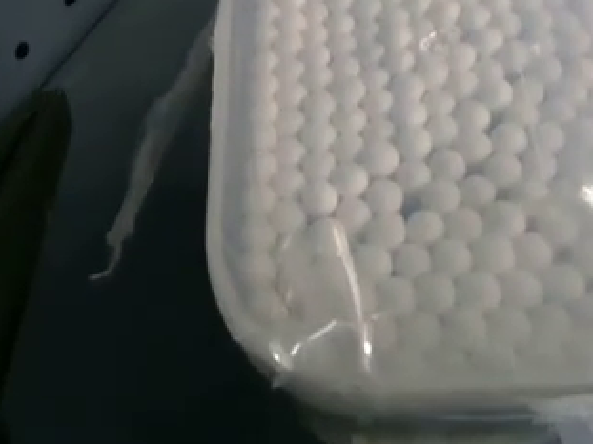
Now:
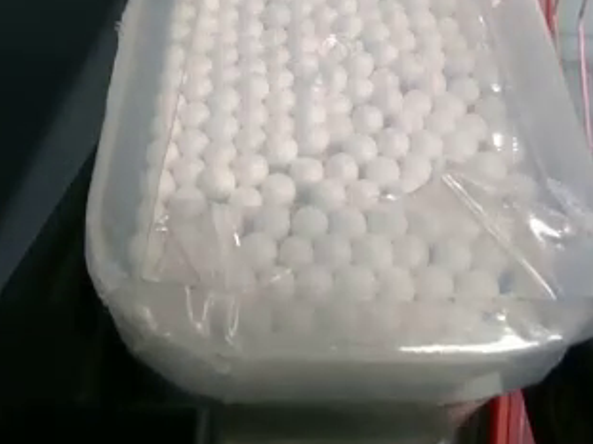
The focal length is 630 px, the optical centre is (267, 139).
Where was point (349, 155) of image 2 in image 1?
moved
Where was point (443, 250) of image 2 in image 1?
moved
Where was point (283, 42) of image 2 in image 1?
moved
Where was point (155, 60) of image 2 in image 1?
moved
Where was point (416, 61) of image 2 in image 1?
moved
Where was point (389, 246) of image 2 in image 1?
moved
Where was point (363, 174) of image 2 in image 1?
moved
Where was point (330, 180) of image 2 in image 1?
moved
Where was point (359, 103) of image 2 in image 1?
moved
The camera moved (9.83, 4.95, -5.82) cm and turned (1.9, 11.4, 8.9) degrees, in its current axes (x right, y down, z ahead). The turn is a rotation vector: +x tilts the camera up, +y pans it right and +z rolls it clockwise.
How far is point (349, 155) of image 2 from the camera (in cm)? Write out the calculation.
Match in image 1: it moved, so can't triangulate
Depth by eye ≈ 9.3 cm
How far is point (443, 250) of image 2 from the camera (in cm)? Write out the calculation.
Match in image 1: it moved, so can't triangulate
Depth by eye ≈ 8.5 cm
